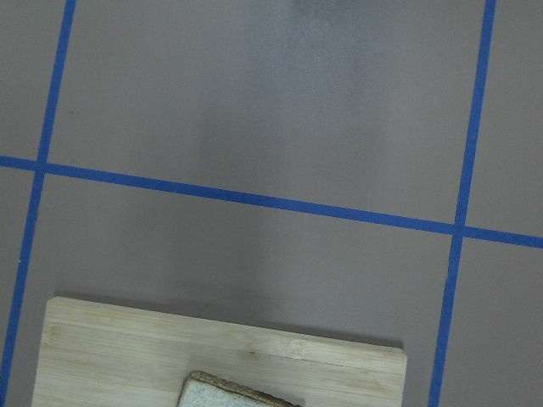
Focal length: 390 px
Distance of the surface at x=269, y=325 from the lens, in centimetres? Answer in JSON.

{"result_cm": 37.0}

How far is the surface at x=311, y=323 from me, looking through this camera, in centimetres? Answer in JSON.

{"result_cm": 36.9}

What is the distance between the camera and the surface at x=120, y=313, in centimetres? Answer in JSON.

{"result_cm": 35.6}

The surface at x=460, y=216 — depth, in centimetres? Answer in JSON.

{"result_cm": 37.0}

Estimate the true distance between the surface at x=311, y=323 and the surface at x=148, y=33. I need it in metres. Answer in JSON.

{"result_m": 0.320}

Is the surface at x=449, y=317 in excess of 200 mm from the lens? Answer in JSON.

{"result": true}

